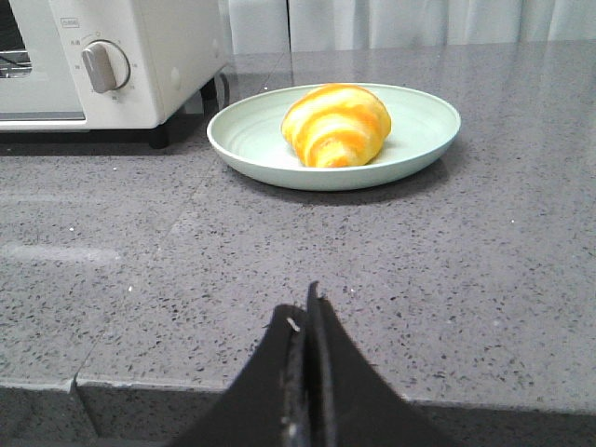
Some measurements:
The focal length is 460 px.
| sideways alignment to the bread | Right 0.9 in |
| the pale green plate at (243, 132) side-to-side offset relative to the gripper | Left 2.0 in |
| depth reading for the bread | 12.5 in |
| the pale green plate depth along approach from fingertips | 11.8 in |
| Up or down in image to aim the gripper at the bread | Up |
